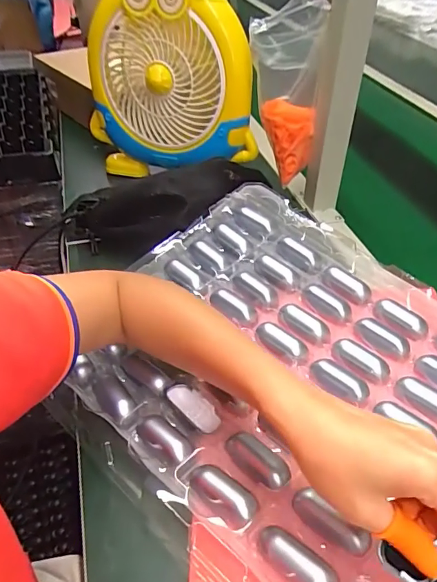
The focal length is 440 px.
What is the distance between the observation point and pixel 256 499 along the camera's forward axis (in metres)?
0.31

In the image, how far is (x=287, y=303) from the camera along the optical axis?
1.547 feet

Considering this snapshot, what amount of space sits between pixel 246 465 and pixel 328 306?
0.650ft

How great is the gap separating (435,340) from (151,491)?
307 mm

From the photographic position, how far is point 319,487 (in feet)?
0.77

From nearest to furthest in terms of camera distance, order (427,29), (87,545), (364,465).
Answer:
(364,465) < (87,545) < (427,29)

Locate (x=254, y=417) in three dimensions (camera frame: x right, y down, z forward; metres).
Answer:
(0.031, 0.108, 0.368)

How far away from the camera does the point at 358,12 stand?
0.51 m

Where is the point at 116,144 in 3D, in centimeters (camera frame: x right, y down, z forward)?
(-16.0, -23.0, 74.0)

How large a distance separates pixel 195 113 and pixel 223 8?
13.1 cm

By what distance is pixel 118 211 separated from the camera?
589 mm

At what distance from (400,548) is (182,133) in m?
0.61

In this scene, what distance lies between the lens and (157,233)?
57.9 centimetres

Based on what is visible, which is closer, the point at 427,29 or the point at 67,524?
the point at 67,524

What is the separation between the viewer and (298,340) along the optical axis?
16.89 inches

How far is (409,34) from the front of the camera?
165.7cm

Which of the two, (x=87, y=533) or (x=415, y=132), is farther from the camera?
(x=415, y=132)

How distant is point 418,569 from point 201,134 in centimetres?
60.4

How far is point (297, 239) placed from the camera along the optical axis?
53.2 centimetres

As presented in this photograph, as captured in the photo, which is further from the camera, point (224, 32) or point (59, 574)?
point (224, 32)

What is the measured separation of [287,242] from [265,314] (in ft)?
0.36

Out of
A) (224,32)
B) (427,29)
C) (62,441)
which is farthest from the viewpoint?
(427,29)

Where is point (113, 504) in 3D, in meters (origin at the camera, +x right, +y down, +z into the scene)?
(-0.084, 0.172, 0.349)
